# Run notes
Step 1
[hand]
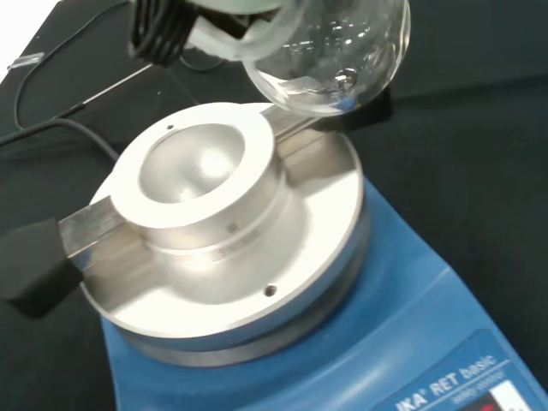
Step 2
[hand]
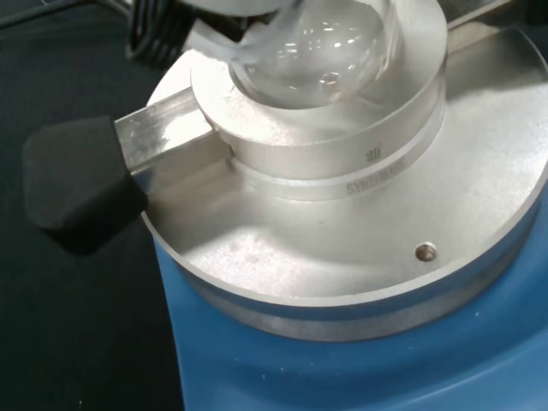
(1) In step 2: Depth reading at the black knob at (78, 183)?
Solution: It's 0.154 meters away.
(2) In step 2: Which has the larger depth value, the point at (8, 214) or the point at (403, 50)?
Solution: The point at (8, 214) is further away.
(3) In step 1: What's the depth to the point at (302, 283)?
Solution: 0.209 meters.
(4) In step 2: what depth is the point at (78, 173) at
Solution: 0.156 meters, roughly.
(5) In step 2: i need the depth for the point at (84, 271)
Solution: 0.277 meters or so.
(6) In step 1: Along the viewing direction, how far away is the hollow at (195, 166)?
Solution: Maybe 0.253 meters.
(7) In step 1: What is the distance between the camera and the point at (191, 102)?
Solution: The camera is 0.481 meters from the point at (191, 102).
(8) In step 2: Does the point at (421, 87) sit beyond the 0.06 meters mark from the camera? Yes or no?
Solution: Yes.
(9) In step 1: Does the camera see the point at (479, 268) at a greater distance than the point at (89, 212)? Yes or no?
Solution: Yes.
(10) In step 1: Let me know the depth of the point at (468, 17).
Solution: 0.446 meters.
